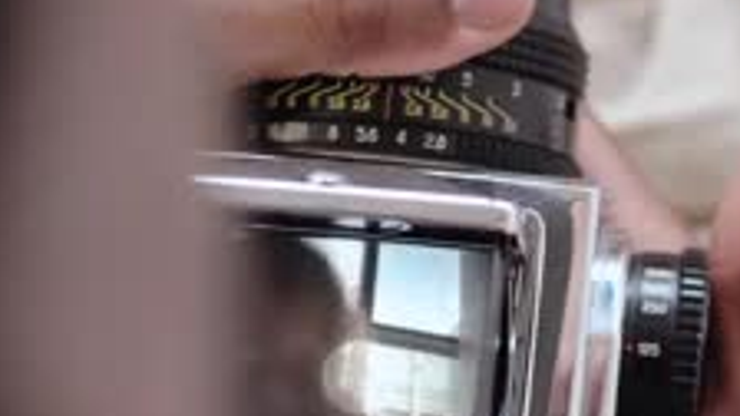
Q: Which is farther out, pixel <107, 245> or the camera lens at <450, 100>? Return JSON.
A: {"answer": "camera lens at <450, 100>"}
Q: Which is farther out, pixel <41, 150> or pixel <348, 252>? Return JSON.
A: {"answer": "pixel <348, 252>"}
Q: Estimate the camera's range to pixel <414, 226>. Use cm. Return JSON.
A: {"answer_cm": 50.6}
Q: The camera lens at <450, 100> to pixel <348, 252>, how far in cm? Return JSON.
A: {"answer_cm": 4.4}
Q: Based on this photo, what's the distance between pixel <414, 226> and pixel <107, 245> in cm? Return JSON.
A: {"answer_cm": 17.8}
